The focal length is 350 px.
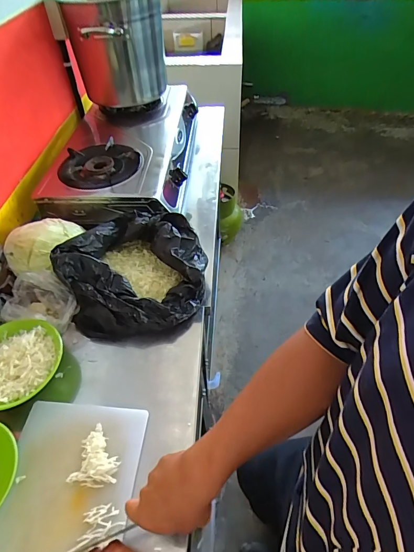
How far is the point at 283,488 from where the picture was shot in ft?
1.998

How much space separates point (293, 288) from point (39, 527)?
1.440 meters

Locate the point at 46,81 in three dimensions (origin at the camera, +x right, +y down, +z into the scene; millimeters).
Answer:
(-429, -519, 932)

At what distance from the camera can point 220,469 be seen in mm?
380

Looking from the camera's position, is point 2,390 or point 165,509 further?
point 2,390

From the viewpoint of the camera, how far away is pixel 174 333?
0.714m

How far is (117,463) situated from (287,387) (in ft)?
1.079

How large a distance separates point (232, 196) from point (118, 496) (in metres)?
1.547

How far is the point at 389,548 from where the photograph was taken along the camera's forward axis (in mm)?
253

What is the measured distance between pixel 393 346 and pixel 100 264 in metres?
0.568

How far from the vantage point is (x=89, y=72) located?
1.000m

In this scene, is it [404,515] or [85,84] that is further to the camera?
[85,84]

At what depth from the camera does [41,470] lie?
0.544m

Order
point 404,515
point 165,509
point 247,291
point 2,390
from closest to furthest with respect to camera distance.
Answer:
point 404,515 < point 165,509 < point 2,390 < point 247,291

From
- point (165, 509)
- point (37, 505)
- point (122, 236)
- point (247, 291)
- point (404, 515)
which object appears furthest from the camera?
point (247, 291)

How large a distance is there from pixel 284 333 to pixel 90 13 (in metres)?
1.329

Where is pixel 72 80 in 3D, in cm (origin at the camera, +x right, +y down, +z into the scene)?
(-42.3, -61.1, 109.3)

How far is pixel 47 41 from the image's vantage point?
0.953 m

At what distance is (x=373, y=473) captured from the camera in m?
0.278

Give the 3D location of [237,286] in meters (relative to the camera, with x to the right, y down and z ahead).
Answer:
(0.156, 0.054, 1.771)

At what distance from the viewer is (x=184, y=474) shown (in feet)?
1.284

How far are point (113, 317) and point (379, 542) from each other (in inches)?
20.70

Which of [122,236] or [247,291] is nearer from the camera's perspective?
[122,236]
